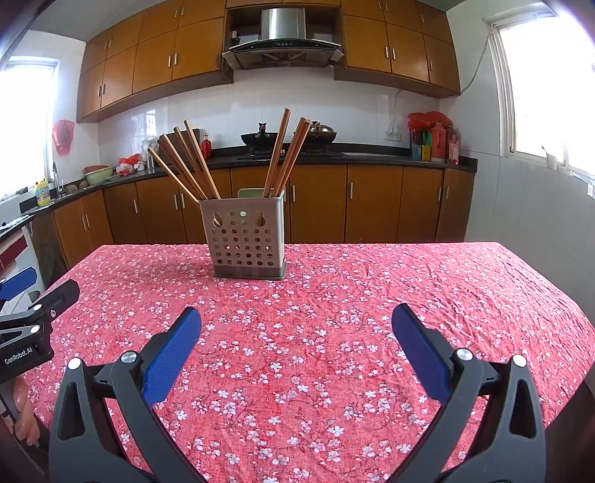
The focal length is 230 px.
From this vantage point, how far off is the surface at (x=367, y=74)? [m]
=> 1.451
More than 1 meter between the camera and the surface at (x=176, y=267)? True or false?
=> False.
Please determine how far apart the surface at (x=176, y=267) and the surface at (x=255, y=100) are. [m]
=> 1.820
